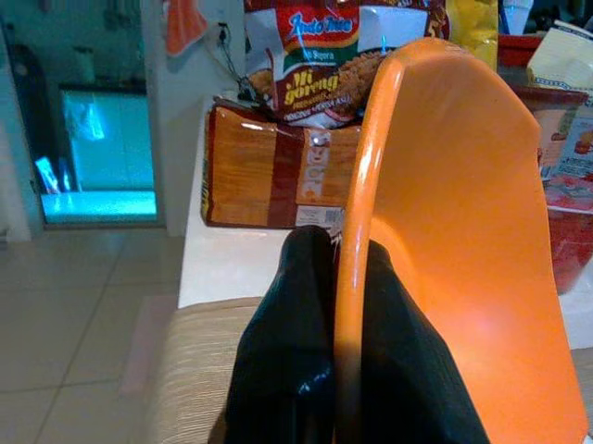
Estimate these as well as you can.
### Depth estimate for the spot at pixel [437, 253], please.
19.0 cm

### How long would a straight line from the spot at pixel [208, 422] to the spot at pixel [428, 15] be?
35.5 cm

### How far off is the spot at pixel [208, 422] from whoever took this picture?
17.8 cm

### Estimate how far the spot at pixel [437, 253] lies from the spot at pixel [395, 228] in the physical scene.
3.2 cm

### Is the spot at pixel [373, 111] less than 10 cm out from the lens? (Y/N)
Y

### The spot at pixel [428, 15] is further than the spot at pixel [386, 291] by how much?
26.4 cm

